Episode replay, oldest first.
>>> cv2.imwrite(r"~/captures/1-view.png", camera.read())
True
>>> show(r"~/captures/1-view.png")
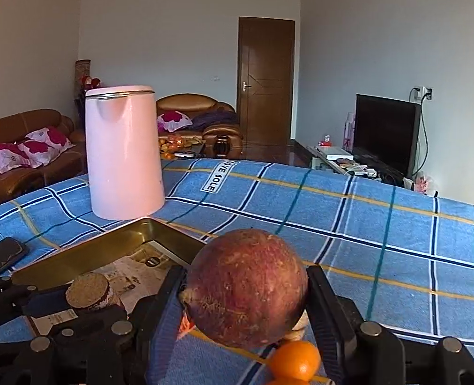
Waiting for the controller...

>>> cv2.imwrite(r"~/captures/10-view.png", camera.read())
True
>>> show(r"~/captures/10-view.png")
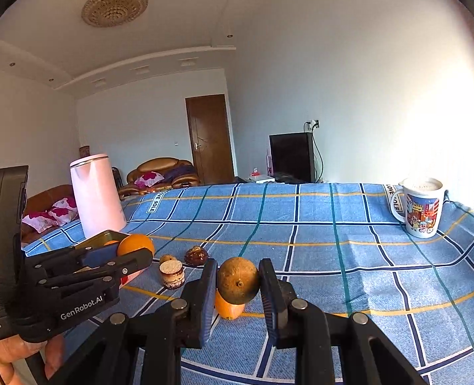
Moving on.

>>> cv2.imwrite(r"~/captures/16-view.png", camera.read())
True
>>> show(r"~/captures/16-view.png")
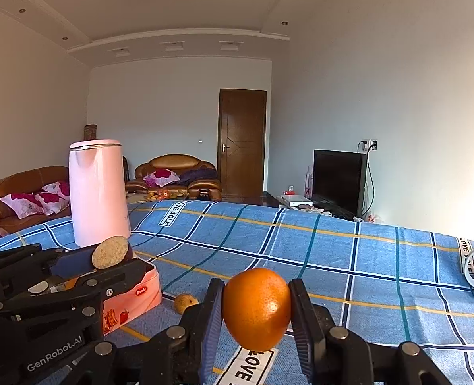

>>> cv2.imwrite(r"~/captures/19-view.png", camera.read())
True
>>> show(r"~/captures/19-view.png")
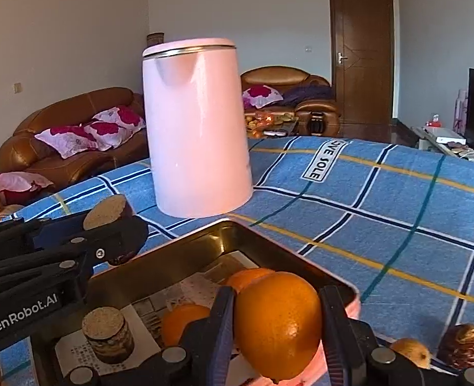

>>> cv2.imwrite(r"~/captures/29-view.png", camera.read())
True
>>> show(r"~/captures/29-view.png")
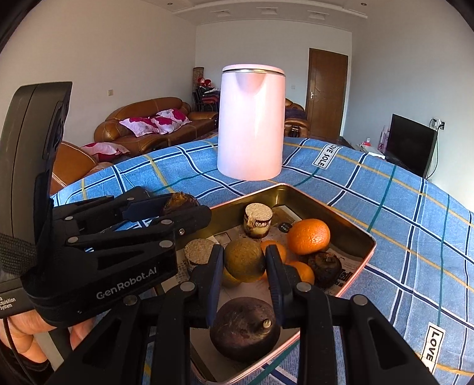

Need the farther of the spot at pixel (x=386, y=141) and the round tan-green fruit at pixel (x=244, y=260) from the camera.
spot at pixel (x=386, y=141)
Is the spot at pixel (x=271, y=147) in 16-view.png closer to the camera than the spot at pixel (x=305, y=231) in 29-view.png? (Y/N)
N
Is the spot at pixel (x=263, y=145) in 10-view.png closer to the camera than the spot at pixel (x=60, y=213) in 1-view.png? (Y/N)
N
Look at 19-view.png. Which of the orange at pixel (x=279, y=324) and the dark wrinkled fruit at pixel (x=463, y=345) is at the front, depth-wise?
orange
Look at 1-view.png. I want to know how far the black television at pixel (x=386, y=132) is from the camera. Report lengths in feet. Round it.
5
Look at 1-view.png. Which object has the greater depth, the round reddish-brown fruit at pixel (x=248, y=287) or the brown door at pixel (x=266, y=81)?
brown door
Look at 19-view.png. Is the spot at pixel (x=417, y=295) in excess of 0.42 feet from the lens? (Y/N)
Y
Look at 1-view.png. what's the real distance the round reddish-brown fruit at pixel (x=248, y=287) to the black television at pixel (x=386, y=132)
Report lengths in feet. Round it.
6
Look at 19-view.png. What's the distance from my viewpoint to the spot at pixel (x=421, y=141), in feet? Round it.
7
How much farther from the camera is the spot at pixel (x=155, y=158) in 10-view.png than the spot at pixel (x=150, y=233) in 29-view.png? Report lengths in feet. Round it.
13
